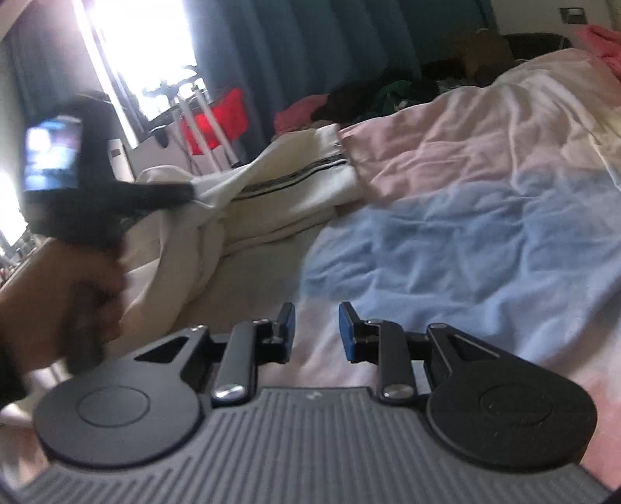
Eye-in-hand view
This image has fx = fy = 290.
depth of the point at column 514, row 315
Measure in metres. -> 0.145
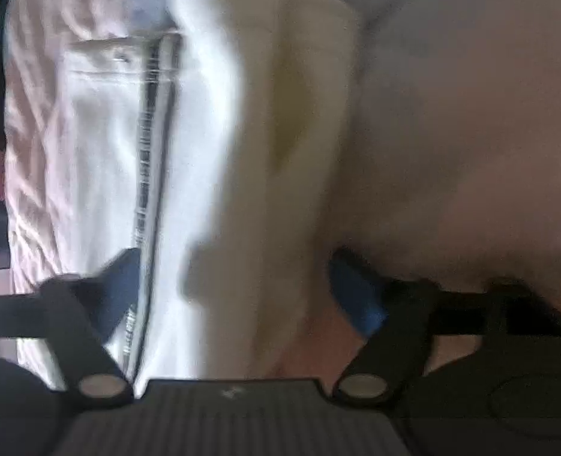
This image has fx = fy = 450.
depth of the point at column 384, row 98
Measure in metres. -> 0.147
